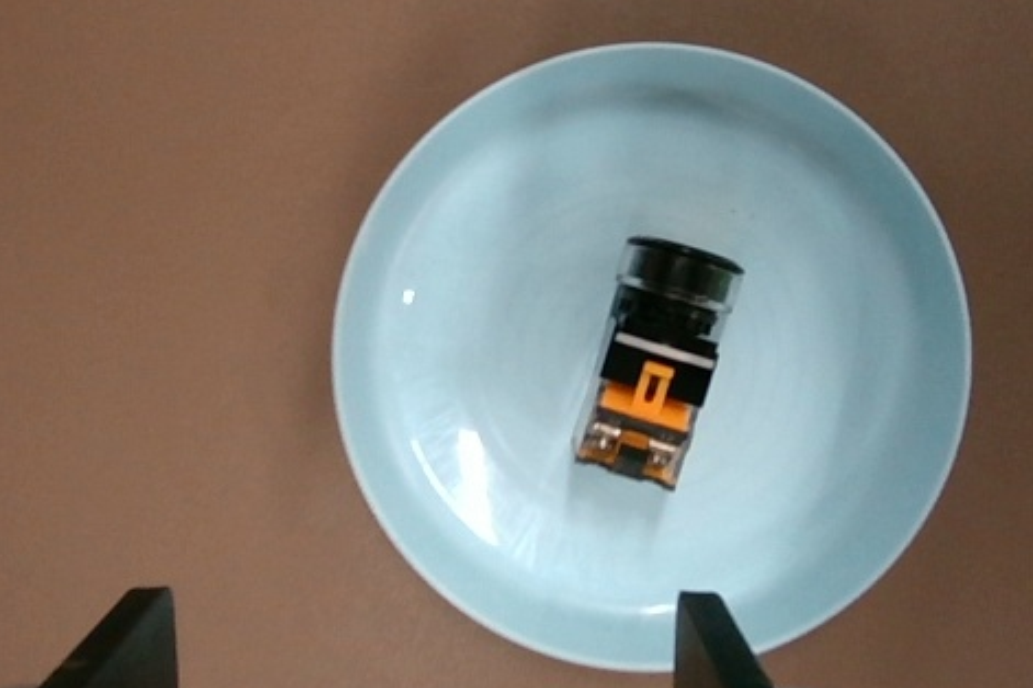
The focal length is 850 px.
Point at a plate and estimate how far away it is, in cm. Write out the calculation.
Position in the image: (430, 329)
Opposite edges: (338, 419), (963, 291)
Size in the image = sqrt((963 - 338)^2 + (419 - 291)^2) = 638 px
Physical size: about 18.5 cm
Depth = focal length * physical size / size in the image = 850 * 18.5 / 638 = 24.6 cm
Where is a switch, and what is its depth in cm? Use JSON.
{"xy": [661, 371], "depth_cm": 23.1}
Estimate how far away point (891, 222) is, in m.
0.248
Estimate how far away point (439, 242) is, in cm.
26.4
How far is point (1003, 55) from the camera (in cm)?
25.4
